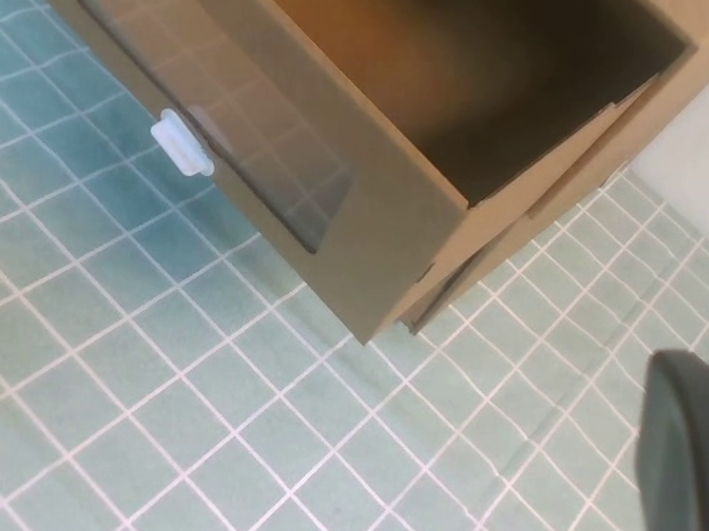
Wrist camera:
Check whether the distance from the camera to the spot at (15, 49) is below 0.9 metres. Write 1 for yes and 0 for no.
1
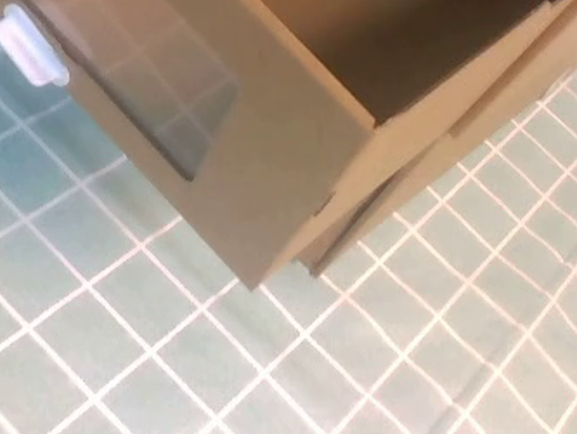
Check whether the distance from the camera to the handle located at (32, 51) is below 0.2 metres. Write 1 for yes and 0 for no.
0
